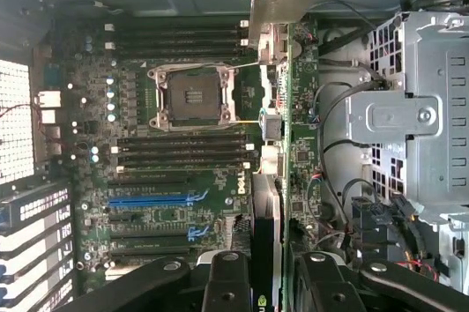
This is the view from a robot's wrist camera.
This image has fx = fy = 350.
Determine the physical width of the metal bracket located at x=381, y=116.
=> 1.9 inches
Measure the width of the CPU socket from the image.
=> 3.3 inches
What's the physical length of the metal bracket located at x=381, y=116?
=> 3.4 inches
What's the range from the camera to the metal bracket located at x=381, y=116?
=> 12.8 inches
